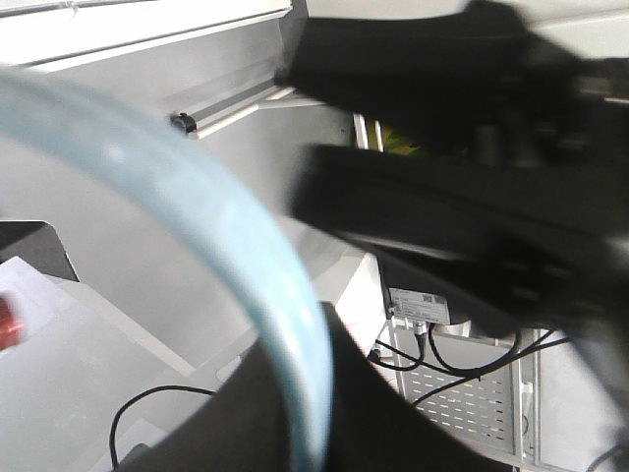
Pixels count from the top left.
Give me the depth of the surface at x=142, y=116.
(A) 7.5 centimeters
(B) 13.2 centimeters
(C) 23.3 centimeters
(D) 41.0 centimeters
A
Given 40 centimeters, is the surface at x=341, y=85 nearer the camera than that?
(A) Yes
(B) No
A
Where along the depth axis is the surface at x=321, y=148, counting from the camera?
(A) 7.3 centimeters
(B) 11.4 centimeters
B
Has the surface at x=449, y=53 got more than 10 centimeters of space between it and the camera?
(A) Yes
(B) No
A
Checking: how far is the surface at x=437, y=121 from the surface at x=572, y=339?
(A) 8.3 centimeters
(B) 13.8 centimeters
A
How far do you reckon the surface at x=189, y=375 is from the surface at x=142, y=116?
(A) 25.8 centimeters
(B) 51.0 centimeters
B
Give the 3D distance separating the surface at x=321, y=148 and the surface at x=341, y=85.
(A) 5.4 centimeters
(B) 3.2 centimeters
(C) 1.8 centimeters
A
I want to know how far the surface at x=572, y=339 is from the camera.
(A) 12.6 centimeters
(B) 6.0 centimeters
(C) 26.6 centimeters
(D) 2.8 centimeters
A
